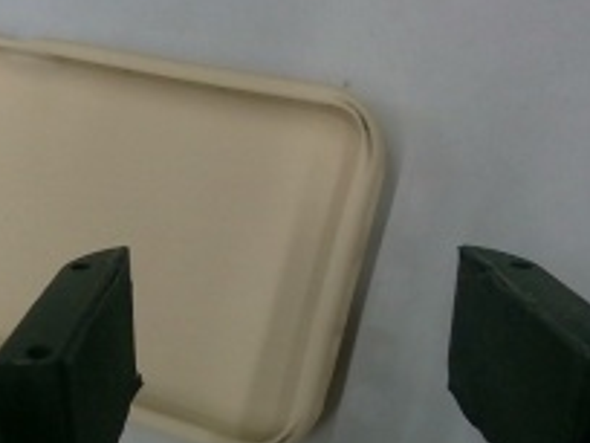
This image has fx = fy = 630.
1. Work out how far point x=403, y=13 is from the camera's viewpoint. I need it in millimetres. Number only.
139
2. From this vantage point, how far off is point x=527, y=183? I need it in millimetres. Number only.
130
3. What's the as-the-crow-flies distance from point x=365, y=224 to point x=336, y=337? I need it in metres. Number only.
0.025
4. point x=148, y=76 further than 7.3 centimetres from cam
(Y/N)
Y
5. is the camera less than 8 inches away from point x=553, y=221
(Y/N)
Y
